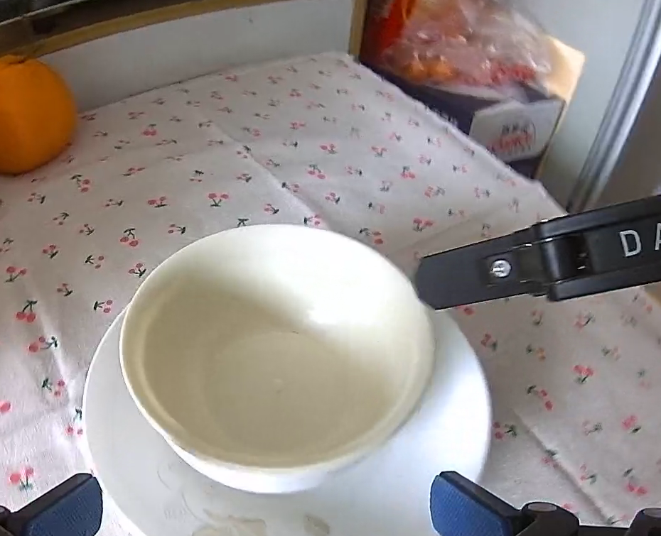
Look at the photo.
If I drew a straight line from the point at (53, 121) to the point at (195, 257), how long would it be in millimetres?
241 millimetres.
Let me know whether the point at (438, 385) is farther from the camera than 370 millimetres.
No.
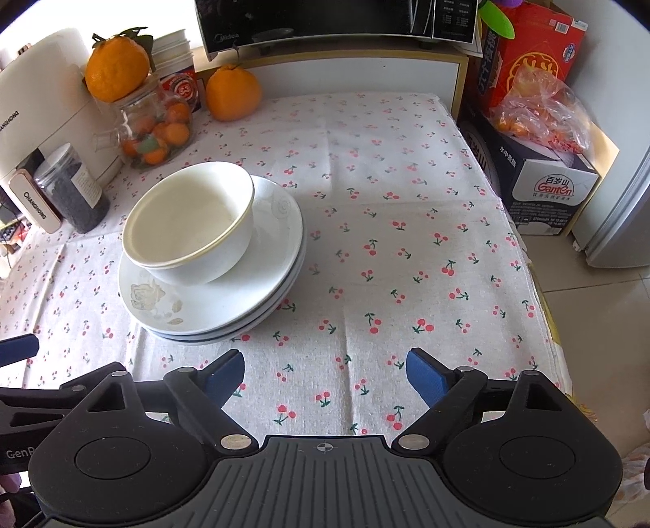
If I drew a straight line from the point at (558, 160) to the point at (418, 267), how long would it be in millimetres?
527 millimetres.
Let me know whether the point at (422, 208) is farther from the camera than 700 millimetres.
No.
